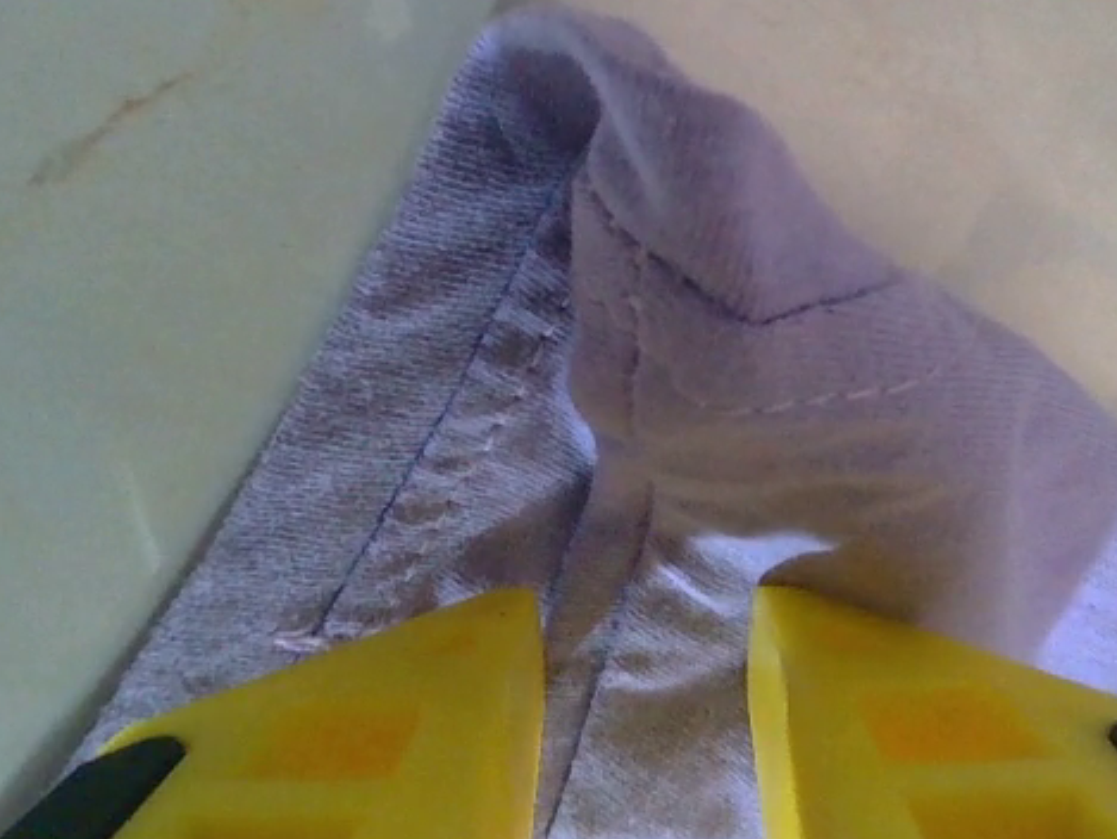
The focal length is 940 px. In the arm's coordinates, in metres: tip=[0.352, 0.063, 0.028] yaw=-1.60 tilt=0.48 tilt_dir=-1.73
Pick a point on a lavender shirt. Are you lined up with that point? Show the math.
Lavender shirt: pixel (772, 358)
Where the gripper would land: (622, 599)
Gap right in the image: about 0.015 m
Gap up in the image: about 0.026 m
Image right, in the arm's axes = (cos(yaw), sin(yaw)) = (cos(-1.60), sin(-1.60)) = (-0.029, -1.000)
Image up, in the arm's axes = (-sin(yaw), cos(yaw)) = (1.000, -0.029)
Move = gap right * image right + gap up * image up = 0.015 * (-0.029, -1.000) + 0.026 * (1.000, -0.029) = (0.026, -0.016) m
Goal = tip + move = (0.352, 0.063) + (0.026, -0.016) = (0.378, 0.047) m
Distance to move = sqrt(0.026^2 + (-0.016)^2) = 0.031 m
Lined up (within 0.02 m)? 0.031 >= 0.02, so no
